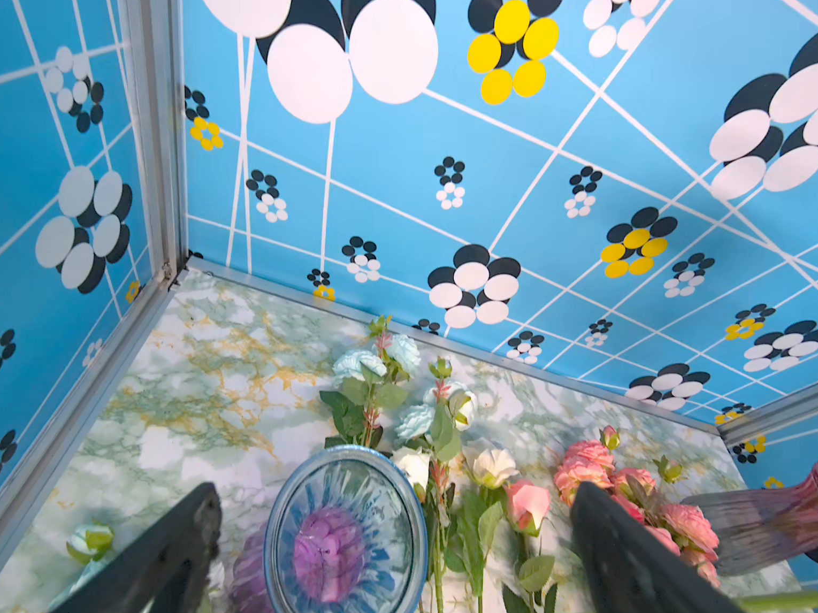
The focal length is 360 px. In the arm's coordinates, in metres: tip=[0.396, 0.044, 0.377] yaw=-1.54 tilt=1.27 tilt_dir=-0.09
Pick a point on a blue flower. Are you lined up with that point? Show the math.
Blue flower: pixel (416, 420)
Where the gripper would land if it went straight down: (284, 590)
Error right in the picture: about 0.165 m
Error up in the picture: about 0.197 m
Picture right, in the arm's axes = (cos(yaw), sin(yaw)) = (cos(-1.54), sin(-1.54)) = (0.031, -1.000)
Picture up, in the arm's axes = (-sin(yaw), cos(yaw)) = (1.000, 0.031)
Move = error right * picture right + error up * picture up = 0.165 * (0.031, -1.000) + 0.197 * (1.000, 0.031) = (0.202, -0.159) m
Target = tip + move = (0.396, 0.044) + (0.202, -0.159) = (0.598, -0.115) m
Length of the move = sqrt(0.202^2 + (-0.159)^2) = 0.257 m
Lined up (within 0.02 m)? 0.257 >= 0.02, so no
